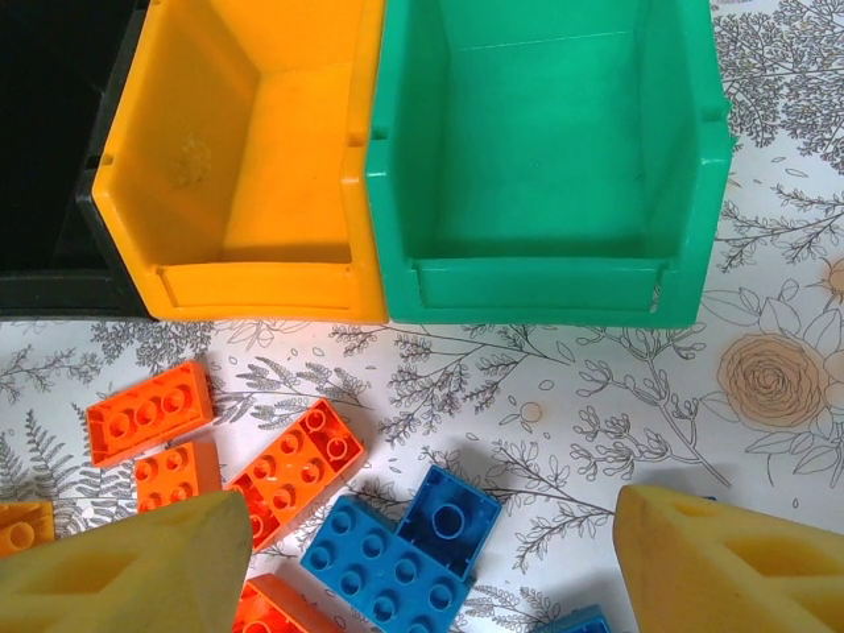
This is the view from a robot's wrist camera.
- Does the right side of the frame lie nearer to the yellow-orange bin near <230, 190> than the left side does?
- No
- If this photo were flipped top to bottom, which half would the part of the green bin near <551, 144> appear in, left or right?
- Right
